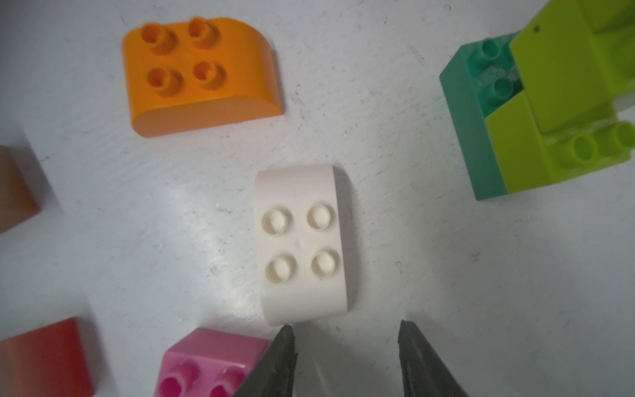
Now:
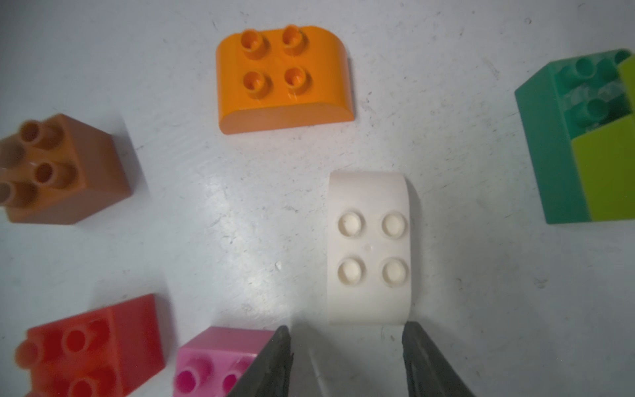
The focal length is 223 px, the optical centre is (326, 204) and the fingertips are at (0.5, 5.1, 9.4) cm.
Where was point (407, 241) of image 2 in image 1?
[336, 231]
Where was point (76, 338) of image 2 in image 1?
out of view
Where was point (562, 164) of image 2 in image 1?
[481, 142]
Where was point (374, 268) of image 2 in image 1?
[305, 262]
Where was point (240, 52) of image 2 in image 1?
[143, 47]
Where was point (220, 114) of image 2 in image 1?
[131, 116]
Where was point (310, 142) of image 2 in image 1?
[239, 139]
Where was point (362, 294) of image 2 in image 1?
[294, 290]
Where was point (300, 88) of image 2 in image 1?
[211, 82]
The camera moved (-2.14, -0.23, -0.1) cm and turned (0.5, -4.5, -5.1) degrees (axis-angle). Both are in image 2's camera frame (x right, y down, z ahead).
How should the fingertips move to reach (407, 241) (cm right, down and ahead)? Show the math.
In image 1: (336, 231)
Lens distortion: small
Corrected for the turn = (336, 231) rotated by (-0.5, 4.5, 5.1) degrees = (351, 235)
Shift in x = 351 - 407 = -56 px
Pixels from centre = 351 - 326 = 25 px
Depth = (focal length * move right - pixels from centre * move ahead) / shift = (223 * (-2.14) - 25 * (-0.1)) / (-56) = (-477.22 - (-2.5)) / (-56) = -474.72 / (-56) = 8.5 cm
Right of the camera = (x - centre x) * depth / focal length = (407 - 326) * 8.5 / 223 = 3.1 cm
Down from the camera = (y - centre y) * depth / focal length = (241 - 204) * 8.5 / 223 = 1.4 cm
Offset = (right, down, depth) - fingertips = (3.1, 1.4, 8.5) - (0.5, 5.1, 9.4) = (2.6, -3.7, -0.9) cm
Is that point where the fingertips would close? no
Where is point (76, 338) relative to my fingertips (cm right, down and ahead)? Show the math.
In image 1: out of view, so can't triangulate
Estimated depth ~ 8.0 cm
Right of the camera ~ -9.0 cm
Down from the camera ~ 4.5 cm
Offset = (right, down, depth) - fingertips = (-9.0, 4.5, 8.0) - (0.5, 5.1, 9.4) = (-9.5, -0.6, -1.4) cm
Is that point where the fingertips would close? no
